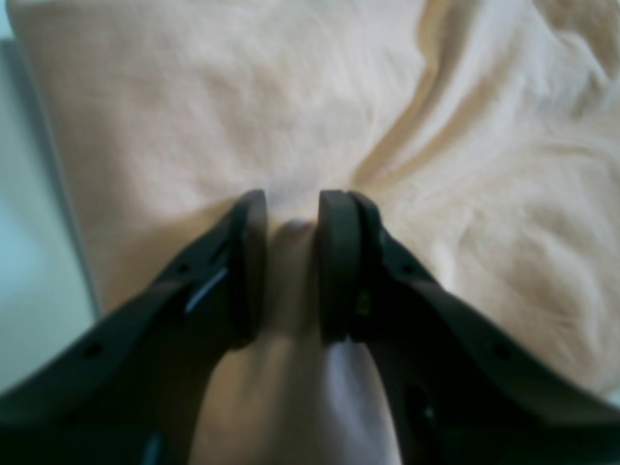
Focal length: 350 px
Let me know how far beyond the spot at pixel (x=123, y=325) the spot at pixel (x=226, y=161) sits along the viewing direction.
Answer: About 5.8 cm.
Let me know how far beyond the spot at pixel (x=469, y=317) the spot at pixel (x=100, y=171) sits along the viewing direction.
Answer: About 3.8 cm.
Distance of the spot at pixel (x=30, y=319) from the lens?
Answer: 10.0 cm or so.
